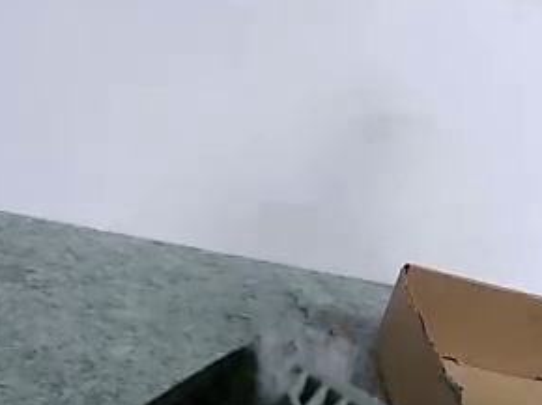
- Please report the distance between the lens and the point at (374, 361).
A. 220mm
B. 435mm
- B.
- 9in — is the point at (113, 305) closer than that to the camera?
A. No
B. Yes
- A.
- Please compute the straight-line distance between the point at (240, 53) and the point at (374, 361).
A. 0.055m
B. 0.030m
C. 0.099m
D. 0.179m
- D.
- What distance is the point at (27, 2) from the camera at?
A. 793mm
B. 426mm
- B.
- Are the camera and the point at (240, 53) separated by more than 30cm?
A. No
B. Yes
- B.
